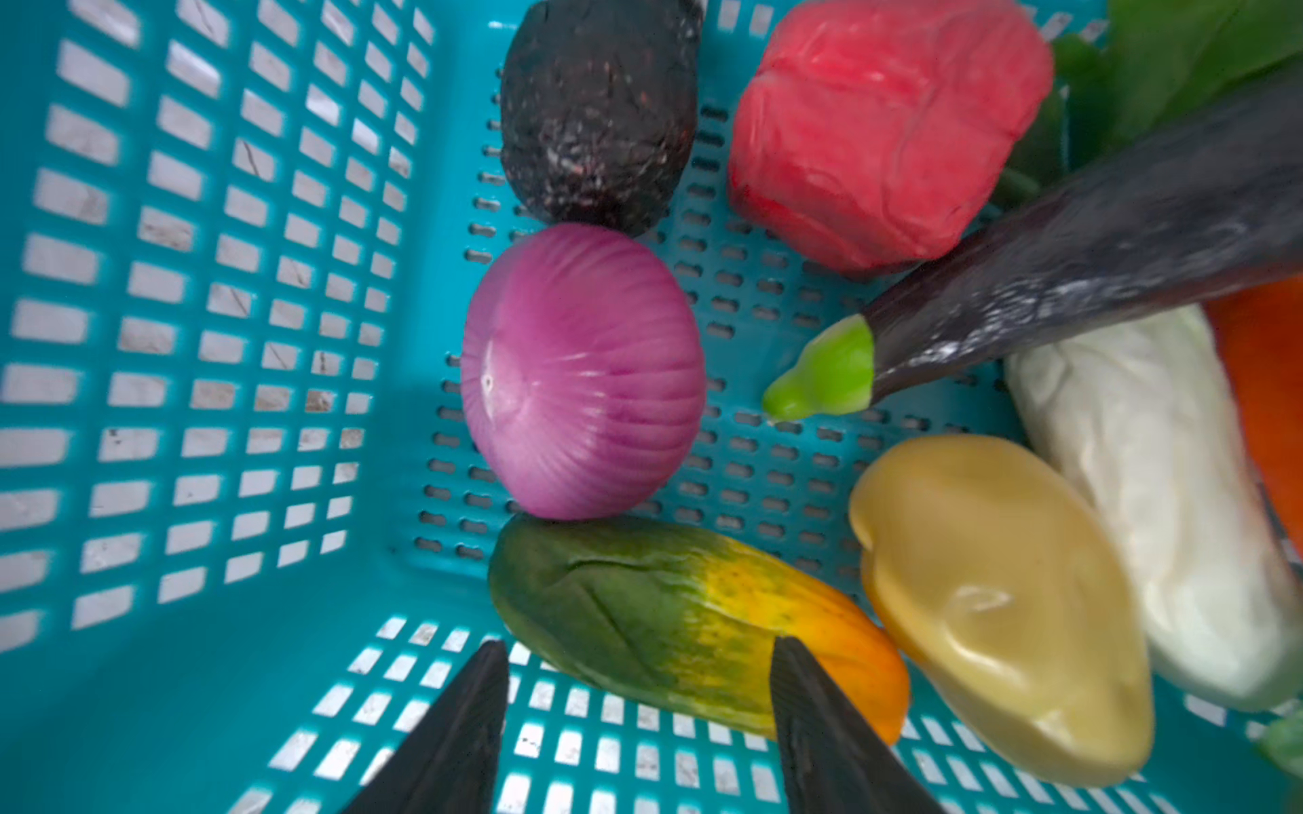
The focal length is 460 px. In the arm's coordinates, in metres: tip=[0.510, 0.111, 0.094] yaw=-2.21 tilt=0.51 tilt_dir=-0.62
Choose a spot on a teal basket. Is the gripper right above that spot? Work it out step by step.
Teal basket: pixel (177, 282)
Where the gripper would land: (638, 617)
Gap right in the image ≈ -0.098 m
Gap up in the image ≈ 0.075 m
Image right, in the arm's axes = (cos(yaw), sin(yaw)) = (cos(-2.21), sin(-2.21)) = (-0.597, -0.803)
Image up, in the arm's axes = (-sin(yaw), cos(yaw)) = (0.803, -0.597)
Move = gap right × image right + gap up × image up = -0.098 × (-0.597, -0.803) + 0.075 × (0.803, -0.597) = (0.119, 0.034) m
New position = tip + move = (0.510, 0.111) + (0.119, 0.034) = (0.629, 0.145) m
Distance to move = √(0.119² + 0.034²) = 0.124 m
Lined up (within 0.02 m)? 0.124 ≥ 0.02, so no
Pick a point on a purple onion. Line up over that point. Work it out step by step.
Purple onion: pixel (586, 374)
Where the gripper would land: (638, 617)
Gap right in the image ≈ -0.013 m
Gap up in the image ≈ 0.058 m
Image right, in the arm's axes = (cos(yaw), sin(yaw)) = (cos(-2.21), sin(-2.21)) = (-0.597, -0.803)
Image up, in the arm's axes = (-sin(yaw), cos(yaw)) = (0.803, -0.597)
Move = gap right × image right + gap up × image up = -0.013 × (-0.597, -0.803) + 0.058 × (0.803, -0.597) = (0.054, -0.024) m
New position = tip + move = (0.510, 0.111) + (0.054, -0.024) = (0.564, 0.087) m
Distance to move = √(0.054² + (-0.024)²) = 0.059 m
Lined up to begin with (within 0.02 m)? 0.059 ≥ 0.02, so no
